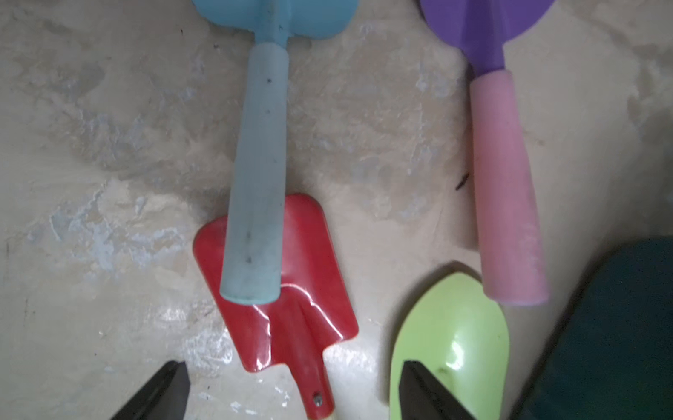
viewer distance to point 84,7 (m) = 0.109
spatial distance the pale blue plastic shovel at 260,164 to point 117,195 (m) = 0.078
dist point 388,86 to point 393,292 (m) = 0.103
estimated depth of the pale blue plastic shovel at 260,164 (m) = 0.109
point 240,325 z-depth (m) = 0.140
point 460,240 vs point 117,195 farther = point 460,240
distance camera to point 343,211 (m) = 0.152
